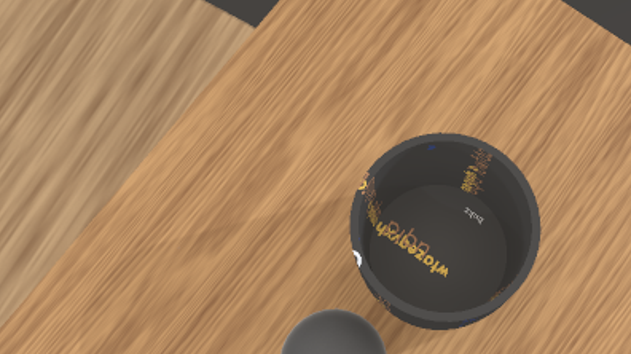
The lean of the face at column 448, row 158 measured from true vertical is 2°.
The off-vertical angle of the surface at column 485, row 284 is 89°.
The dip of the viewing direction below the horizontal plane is 75°.
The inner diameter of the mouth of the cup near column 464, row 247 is 3.4 inches.
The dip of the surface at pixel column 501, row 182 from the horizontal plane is 89°.
